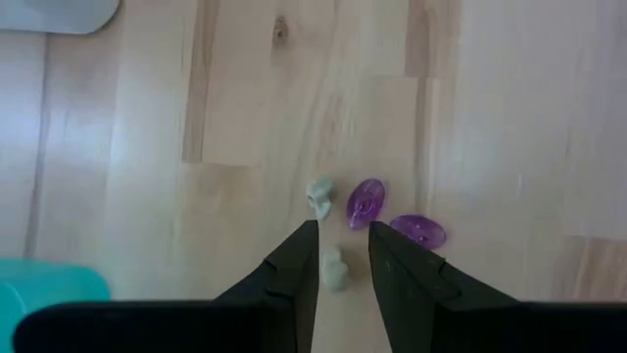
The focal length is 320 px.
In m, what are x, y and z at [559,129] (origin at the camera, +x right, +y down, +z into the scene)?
(0.101, -0.021, 0.131)

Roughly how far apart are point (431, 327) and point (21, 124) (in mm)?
239

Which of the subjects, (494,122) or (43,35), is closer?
(494,122)

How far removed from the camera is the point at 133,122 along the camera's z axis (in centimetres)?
17.0

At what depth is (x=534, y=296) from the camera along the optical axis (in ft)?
0.427

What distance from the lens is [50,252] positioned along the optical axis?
177 millimetres

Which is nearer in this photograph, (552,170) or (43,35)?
(552,170)

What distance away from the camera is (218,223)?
0.158 meters

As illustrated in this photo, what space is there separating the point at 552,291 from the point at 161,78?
0.209 metres

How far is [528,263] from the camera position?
13.1cm

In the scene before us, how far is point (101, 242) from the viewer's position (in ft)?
0.560

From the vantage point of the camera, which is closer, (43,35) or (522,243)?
(522,243)

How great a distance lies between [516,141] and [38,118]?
0.252 metres

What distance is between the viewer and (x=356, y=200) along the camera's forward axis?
0.145m

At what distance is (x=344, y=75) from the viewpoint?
14.9 centimetres

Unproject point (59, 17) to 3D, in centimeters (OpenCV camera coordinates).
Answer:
(-13.2, -8.4, 16.2)

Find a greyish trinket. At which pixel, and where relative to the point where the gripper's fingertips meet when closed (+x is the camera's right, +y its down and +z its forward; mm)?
(333, 267), offset (-2, 21, 36)

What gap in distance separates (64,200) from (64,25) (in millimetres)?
95
